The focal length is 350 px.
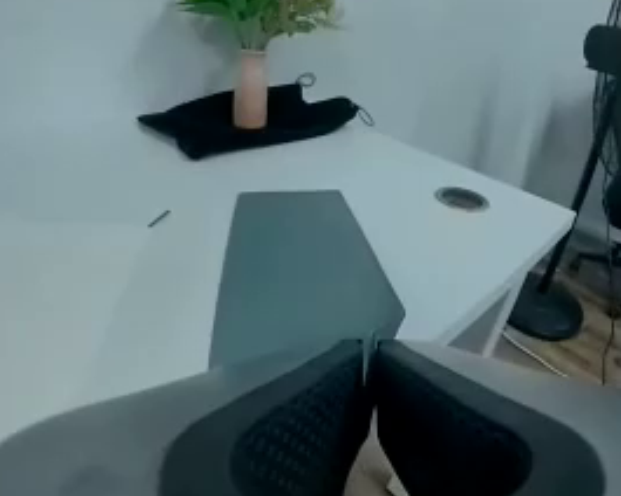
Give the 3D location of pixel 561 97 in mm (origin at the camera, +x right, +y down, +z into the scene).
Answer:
(1442, -824, 1605)

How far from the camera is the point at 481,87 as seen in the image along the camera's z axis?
111.3cm

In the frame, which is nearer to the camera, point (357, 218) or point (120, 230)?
point (120, 230)

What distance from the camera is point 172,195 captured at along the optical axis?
35.7 centimetres

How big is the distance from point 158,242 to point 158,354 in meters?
0.115

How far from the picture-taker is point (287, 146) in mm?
512

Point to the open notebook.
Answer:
(22, 333)

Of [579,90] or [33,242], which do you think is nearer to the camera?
[33,242]

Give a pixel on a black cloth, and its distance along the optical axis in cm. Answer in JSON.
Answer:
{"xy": [214, 132], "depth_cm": 48.7}

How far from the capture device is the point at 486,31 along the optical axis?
977 mm

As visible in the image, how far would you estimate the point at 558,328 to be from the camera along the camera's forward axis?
44.47 inches

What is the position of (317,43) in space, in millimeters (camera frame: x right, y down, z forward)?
(6, -437, 678)

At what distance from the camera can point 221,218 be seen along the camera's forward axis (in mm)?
327

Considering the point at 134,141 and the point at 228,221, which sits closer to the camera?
the point at 228,221

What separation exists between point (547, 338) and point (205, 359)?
1310 mm

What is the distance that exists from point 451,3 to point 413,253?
0.944 m

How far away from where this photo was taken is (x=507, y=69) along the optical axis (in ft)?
3.816

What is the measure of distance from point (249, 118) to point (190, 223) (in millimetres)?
312

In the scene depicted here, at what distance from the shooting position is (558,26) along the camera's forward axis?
1280 mm
